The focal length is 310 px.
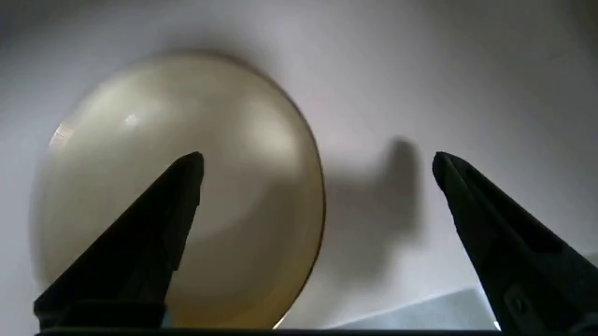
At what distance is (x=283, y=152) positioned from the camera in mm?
179

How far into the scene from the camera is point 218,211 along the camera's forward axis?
183 mm

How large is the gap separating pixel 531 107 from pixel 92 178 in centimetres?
26.8

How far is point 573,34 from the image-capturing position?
0.526 feet

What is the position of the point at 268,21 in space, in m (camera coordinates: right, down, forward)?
(-0.020, -0.100, 0.205)

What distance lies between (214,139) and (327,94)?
7.4 cm

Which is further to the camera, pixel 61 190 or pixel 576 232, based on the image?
pixel 61 190

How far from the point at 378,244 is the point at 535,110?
0.11 meters

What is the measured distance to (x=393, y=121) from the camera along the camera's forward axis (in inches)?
6.84

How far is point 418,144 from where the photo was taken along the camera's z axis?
168mm

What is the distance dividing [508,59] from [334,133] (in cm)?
10.3

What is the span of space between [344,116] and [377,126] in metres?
0.02

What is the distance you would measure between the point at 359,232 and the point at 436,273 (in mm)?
43

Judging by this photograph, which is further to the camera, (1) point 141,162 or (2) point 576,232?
(1) point 141,162

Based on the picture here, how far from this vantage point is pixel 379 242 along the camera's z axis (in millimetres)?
163

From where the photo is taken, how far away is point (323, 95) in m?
0.19

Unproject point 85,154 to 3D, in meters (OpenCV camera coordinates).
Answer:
(-0.145, -0.009, 0.207)

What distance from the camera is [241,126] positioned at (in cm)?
18.4

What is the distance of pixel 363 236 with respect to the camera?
0.545 ft

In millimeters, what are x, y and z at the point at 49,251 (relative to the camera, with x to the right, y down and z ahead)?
(-170, 57, 207)
